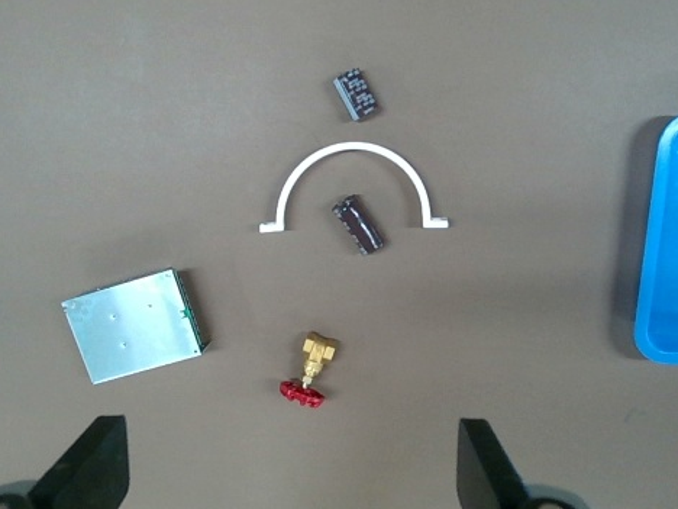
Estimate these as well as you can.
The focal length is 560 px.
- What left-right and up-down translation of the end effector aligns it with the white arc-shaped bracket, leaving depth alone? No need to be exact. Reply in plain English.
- Shift it 12 cm right and 4 cm up.
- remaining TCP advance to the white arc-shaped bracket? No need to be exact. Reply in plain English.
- 43 cm more.
